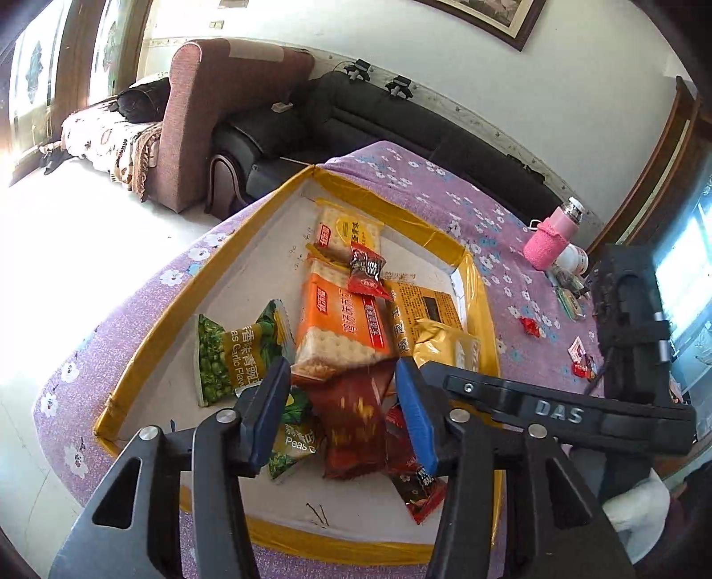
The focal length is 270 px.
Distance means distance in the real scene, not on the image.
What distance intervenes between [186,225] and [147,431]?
4.799ft

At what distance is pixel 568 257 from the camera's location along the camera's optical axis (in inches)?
22.28

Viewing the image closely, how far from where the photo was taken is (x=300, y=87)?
52.15 inches

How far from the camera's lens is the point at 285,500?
12.0cm

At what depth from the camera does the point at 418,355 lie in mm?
188

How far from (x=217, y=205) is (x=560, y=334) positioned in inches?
59.74

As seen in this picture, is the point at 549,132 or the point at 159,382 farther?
the point at 549,132

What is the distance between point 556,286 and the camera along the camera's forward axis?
48.6 cm

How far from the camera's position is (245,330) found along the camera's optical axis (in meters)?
0.144

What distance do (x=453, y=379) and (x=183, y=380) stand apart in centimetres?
15.7

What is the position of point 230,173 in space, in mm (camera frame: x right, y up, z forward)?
(-546, 577, 1172)

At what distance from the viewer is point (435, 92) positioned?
1.304 metres

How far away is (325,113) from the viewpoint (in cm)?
132.4

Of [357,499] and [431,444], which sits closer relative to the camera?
[431,444]

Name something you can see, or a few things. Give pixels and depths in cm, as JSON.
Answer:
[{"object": "dark red-brown packet", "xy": [353, 422], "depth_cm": 13.5}, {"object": "maroon armchair", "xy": [213, 111], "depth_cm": 96.9}, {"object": "pink bottle", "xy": [549, 235], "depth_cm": 45.9}, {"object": "black sofa", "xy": [400, 124], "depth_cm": 130.3}, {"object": "orange cracker pack", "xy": [334, 329], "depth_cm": 16.4}, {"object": "green pea pack", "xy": [232, 351], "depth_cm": 13.8}]

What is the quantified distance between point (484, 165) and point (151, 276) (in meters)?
1.663

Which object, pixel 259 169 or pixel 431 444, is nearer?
pixel 431 444

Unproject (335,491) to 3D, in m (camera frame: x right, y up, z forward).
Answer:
(-0.004, -0.120, 0.133)
